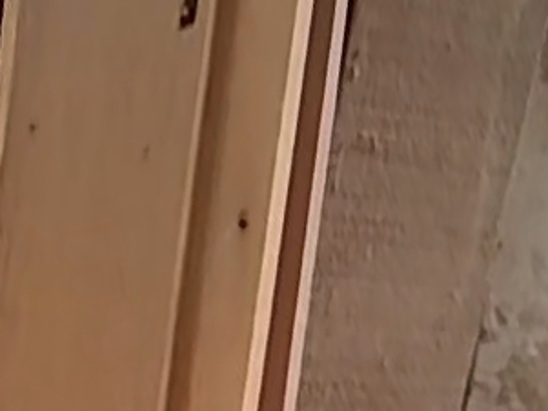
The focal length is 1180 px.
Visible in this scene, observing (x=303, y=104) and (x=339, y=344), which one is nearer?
(x=303, y=104)

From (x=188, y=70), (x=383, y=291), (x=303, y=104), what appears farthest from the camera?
(x=383, y=291)

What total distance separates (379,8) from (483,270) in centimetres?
15.8

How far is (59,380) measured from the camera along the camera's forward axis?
1.759 ft

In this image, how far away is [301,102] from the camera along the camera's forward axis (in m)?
0.566

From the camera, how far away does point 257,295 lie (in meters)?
0.541

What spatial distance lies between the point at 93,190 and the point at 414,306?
201 millimetres

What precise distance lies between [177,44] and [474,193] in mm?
195

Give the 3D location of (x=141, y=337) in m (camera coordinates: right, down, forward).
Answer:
(-0.058, 0.058, 0.530)

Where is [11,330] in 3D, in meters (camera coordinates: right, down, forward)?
(-0.116, 0.055, 0.537)

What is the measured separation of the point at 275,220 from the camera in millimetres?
543

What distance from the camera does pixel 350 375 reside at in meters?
0.647

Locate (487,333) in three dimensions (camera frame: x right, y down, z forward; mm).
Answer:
(128, 77, 703)

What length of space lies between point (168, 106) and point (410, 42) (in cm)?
15.6

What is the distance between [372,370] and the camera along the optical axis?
645mm

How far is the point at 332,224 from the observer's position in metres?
0.631

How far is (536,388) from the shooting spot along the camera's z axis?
71.6 centimetres

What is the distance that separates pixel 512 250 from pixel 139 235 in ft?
0.844

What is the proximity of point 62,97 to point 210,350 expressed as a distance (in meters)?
0.130

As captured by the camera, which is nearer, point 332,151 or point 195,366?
point 195,366

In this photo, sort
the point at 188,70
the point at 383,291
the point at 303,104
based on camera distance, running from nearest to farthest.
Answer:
the point at 188,70
the point at 303,104
the point at 383,291

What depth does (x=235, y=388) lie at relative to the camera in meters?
0.543

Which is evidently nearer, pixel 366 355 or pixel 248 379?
pixel 248 379
